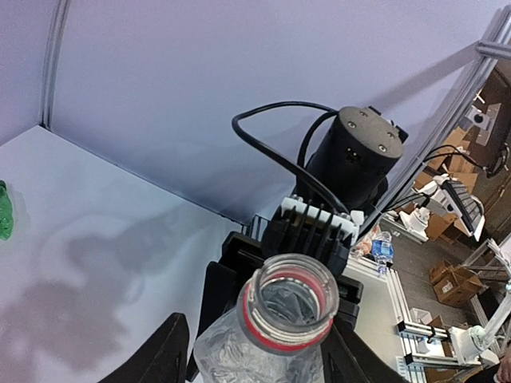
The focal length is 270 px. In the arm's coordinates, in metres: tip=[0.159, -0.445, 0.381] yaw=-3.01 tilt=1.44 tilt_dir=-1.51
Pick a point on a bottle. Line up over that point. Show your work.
Bottle: pixel (267, 339)
Where the gripper would land: (254, 328)
Gap right in the image ~ -0.008 m (measured parallel to the ground, though from here the point appears right of the landing spot)
Gap up in the image ~ -0.014 m
Image right, in the arm's axes = (cos(yaw), sin(yaw)) = (cos(-3.01), sin(-3.01)) = (-0.991, -0.131)
Image up, in the arm's axes = (-sin(yaw), cos(yaw)) = (0.131, -0.991)
Move = gap right * image right + gap up * image up = -0.008 * (-0.991, -0.131) + (-0.014) * (0.131, -0.991) = (0.006, 0.015) m
Target = tip + move = (0.159, -0.445) + (0.006, 0.015) = (0.165, -0.430) m
Length of the move = sqrt(0.006**2 + 0.015**2) = 0.016 m
Lined up before moving (within 0.02 m)? 0.016 < 0.02, so yes
